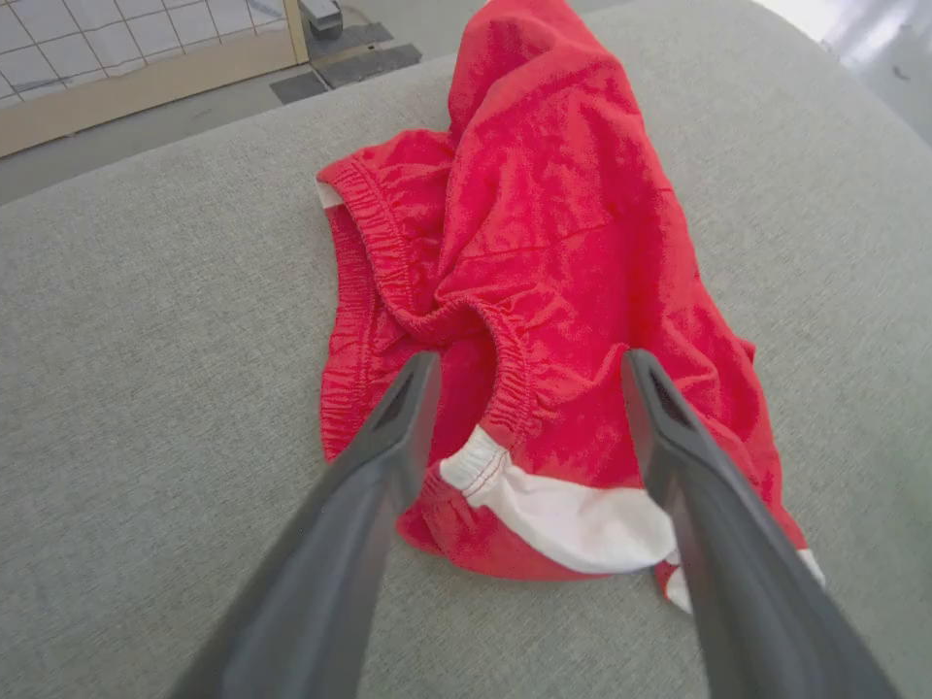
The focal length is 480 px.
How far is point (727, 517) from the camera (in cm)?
7.3
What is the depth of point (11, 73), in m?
0.533
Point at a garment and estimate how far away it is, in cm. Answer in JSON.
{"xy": [516, 255], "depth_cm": 22.5}
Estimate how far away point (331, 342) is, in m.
0.210
